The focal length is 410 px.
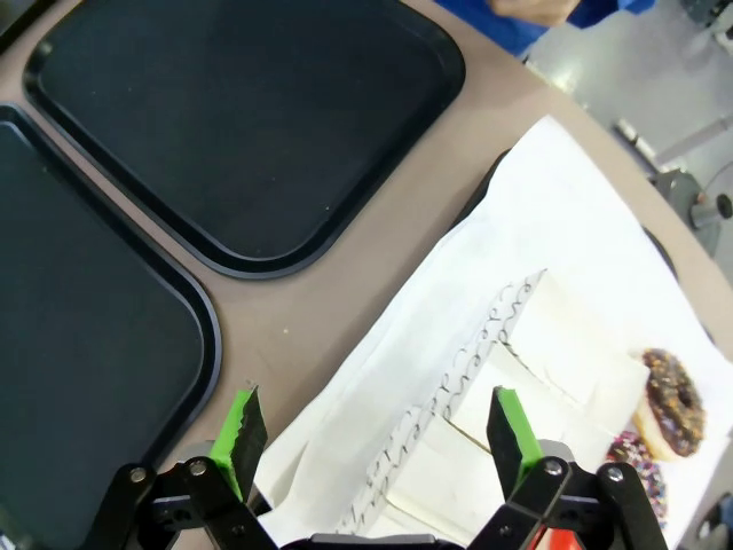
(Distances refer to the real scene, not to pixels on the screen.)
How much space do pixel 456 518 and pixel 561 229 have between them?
0.646 feet

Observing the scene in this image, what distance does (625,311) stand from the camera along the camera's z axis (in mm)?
267

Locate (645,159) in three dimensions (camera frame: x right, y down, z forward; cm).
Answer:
(110.2, -48.9, 133.7)

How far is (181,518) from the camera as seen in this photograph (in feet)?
0.280

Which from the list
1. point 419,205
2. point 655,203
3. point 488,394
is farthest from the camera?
point 655,203

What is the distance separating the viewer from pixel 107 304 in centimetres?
23.4

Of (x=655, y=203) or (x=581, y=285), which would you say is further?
(x=655, y=203)

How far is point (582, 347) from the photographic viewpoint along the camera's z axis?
0.233 metres

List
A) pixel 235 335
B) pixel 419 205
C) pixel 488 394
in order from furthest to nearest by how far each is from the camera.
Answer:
pixel 419 205 → pixel 235 335 → pixel 488 394

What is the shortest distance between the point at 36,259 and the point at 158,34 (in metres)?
0.200

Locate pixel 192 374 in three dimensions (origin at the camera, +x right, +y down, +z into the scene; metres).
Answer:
(-0.107, 0.056, 0.237)

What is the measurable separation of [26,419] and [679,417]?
1.527 ft

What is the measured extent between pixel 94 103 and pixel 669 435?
49.5cm

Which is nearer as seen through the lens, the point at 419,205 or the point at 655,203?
the point at 419,205

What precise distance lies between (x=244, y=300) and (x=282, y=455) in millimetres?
99

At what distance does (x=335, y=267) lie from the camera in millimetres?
261

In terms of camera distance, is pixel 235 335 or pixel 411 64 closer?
pixel 235 335

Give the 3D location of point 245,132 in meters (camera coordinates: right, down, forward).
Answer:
(-0.083, -0.103, 0.264)

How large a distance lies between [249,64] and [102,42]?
0.469 ft

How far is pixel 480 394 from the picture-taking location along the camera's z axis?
0.215m

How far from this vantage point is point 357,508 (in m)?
0.198

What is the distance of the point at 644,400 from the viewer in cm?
23.0

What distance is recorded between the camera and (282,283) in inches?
10.03
